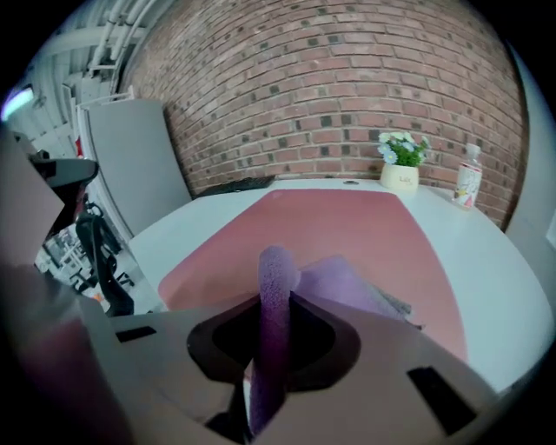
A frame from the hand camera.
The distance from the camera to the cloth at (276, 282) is 9.5 cm.
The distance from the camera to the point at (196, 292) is 15.3 cm.
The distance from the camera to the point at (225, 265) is 19.3 cm.
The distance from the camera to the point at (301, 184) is 49.0 cm.
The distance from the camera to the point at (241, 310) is 7.4 cm.
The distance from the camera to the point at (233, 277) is 17.0 cm.
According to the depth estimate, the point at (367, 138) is 38.3 cm from the camera.
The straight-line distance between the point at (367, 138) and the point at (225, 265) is 60.5 cm.
